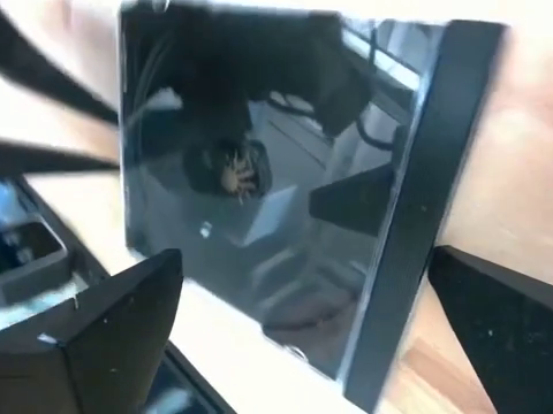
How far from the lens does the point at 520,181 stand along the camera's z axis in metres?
0.079

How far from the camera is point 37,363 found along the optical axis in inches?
2.02

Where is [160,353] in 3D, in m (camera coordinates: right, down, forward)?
(-0.028, 0.035, 0.091)

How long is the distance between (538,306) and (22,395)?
0.087 metres

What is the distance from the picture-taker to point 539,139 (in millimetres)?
75

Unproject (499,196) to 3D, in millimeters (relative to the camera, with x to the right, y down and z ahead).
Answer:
(50, -2, 82)

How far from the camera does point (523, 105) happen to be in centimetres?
7.5

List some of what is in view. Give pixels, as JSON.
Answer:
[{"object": "case", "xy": [262, 197]}]

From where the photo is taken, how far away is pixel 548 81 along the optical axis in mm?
71

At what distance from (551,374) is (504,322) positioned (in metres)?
0.013

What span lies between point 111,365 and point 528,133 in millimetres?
93

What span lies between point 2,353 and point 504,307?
90mm

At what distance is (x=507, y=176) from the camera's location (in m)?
0.080

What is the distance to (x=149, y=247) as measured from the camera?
0.163 m

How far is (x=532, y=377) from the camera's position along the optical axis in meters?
0.073
